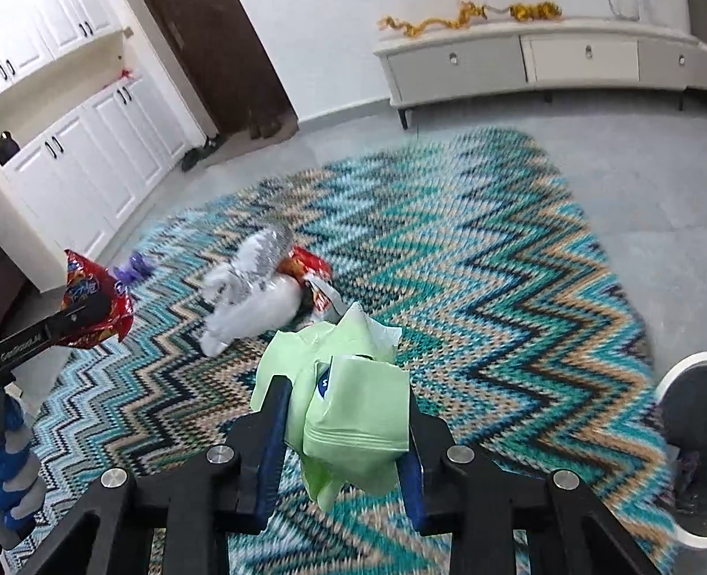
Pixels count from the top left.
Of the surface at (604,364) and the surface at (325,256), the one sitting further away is the surface at (325,256).
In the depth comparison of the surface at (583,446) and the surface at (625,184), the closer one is the surface at (583,446).
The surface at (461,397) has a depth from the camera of 7.2 inches.
